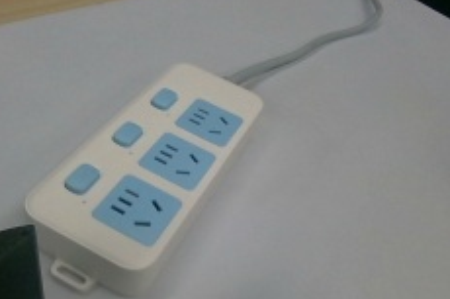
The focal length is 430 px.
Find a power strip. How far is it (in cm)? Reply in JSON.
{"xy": [145, 176], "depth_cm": 22.6}
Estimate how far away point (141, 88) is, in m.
0.319
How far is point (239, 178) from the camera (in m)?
0.282
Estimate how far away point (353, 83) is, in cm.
38.8
